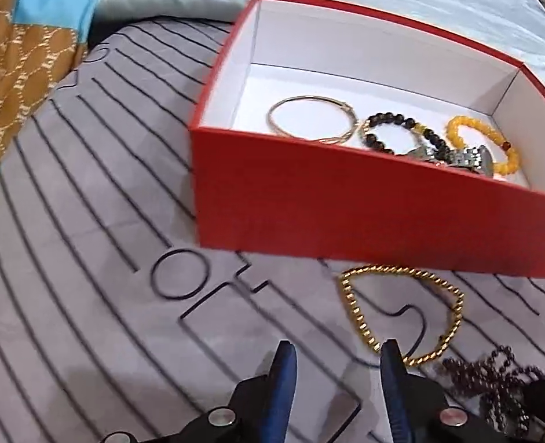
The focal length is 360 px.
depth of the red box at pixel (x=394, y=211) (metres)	0.13
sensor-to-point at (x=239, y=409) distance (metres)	0.08
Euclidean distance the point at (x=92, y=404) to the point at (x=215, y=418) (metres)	0.07
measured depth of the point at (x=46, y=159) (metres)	0.18
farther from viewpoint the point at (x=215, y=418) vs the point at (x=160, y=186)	point at (x=160, y=186)
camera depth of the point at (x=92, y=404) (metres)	0.11
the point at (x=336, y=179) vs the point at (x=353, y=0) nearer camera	point at (x=336, y=179)
